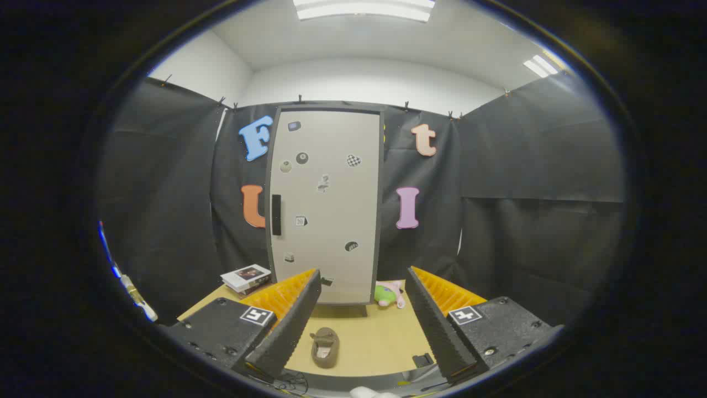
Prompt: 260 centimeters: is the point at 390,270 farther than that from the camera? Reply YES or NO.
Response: NO

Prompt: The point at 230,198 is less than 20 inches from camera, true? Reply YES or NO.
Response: NO

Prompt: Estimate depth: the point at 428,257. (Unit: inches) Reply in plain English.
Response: The z-distance from the camera to the point at 428,257 is 45.1 inches.

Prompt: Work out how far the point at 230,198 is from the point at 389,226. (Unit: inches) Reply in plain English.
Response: The straight-line distance between the point at 230,198 and the point at 389,226 is 44.9 inches.

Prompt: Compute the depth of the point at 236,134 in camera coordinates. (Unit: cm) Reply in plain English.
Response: Relative to the camera, the point at 236,134 sits at a depth of 102.8 centimeters.

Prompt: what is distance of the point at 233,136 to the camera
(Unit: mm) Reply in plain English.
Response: The point at 233,136 sits 1010 millimeters from the camera.

